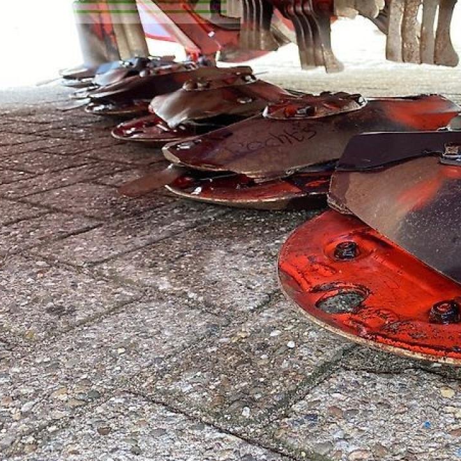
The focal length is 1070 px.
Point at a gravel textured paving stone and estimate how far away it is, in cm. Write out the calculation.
Pixel: (215, 260)
Edges: (100, 269), (309, 217)
Apparent size = sqrt((309 - 100)**2 + (269 - 217)**2) = 215 px
True size ~ 25.3 cm
Depth = focal length * true size / apparent size = 1070 * 25.3 / 215 = 125.9 cm
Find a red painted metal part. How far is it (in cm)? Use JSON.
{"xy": [405, 302], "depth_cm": 105.4}
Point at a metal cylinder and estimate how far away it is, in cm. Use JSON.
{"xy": [96, 25], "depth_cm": 282.5}
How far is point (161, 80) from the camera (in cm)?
214.2
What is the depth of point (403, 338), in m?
1.00
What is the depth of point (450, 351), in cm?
97.7
